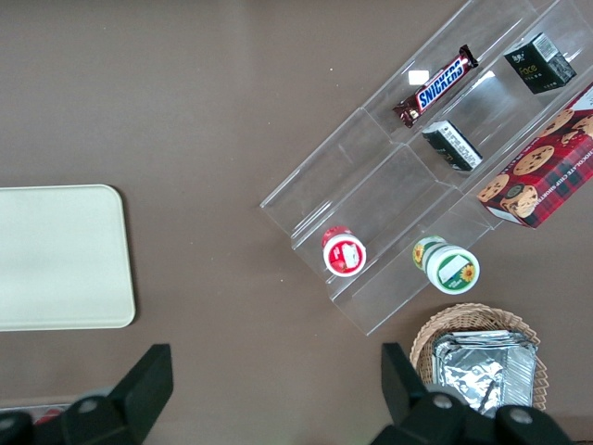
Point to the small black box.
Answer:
(540, 60)

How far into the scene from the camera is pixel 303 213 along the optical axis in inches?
24.37

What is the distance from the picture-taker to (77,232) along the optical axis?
24.90 inches

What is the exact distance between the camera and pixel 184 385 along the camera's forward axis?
680 millimetres

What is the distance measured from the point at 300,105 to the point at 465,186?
28.0 cm

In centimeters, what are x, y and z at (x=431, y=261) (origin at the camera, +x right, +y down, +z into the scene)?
(13.9, 4.5, 39.7)

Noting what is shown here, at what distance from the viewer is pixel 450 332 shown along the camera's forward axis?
0.628m

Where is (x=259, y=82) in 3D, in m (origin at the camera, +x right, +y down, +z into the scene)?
(-0.067, -0.218, 0.585)

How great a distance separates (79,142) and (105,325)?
0.323m

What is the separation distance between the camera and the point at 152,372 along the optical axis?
12.2 cm

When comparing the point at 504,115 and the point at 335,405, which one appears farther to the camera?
the point at 335,405

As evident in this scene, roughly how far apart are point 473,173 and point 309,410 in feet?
1.643

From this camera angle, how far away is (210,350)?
26.27 inches

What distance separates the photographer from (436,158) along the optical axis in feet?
1.960

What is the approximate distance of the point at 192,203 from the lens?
0.622 m

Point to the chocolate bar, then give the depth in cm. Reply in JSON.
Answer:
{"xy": [436, 86], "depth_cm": 48.8}

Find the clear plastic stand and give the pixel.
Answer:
(389,177)

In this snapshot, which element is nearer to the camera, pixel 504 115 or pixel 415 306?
pixel 504 115

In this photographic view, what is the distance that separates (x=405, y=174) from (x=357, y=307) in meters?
0.239

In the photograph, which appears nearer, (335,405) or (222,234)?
(222,234)
